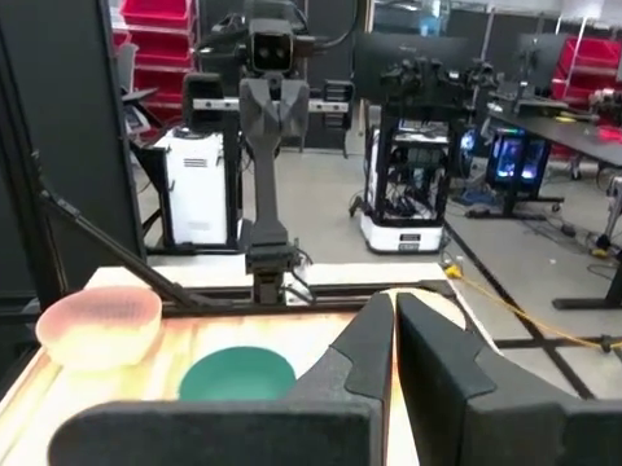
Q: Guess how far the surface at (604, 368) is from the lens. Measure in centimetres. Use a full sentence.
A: Along the camera's viewing axis, the surface at (604, 368) is 186.4 cm out.
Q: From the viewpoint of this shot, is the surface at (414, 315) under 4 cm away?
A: no
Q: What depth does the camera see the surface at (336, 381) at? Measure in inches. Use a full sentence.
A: The camera is separated from the surface at (336, 381) by 2.4 in.
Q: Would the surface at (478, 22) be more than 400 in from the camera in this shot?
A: no
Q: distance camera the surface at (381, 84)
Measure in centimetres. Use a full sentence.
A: The surface at (381, 84) is at a depth of 246.9 cm.
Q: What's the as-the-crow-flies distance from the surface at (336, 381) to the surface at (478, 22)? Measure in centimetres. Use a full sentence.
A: The surface at (336, 381) and the surface at (478, 22) are 523.0 cm apart.
